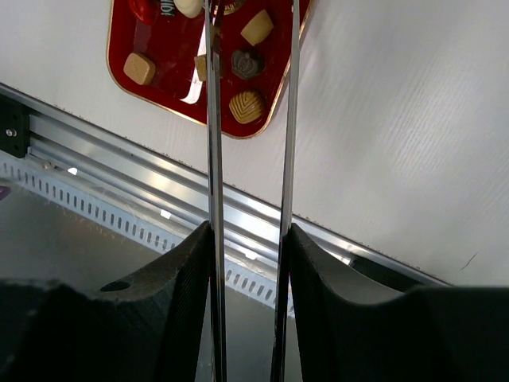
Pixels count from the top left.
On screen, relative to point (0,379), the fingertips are higher.
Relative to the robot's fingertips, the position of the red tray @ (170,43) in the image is higher.
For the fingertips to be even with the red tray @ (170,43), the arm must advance 20.5 centimeters.
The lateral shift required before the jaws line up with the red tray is 7.7 centimeters to the left.
